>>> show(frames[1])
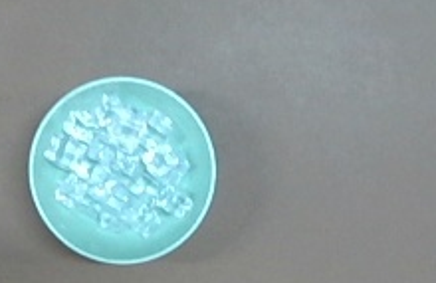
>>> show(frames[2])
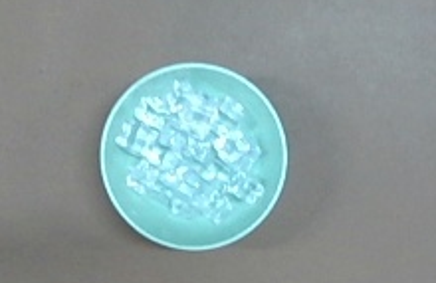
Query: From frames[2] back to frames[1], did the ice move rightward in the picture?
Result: No.
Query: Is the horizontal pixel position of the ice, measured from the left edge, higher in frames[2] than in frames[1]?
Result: Yes.
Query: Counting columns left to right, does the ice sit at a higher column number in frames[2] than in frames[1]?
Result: Yes.
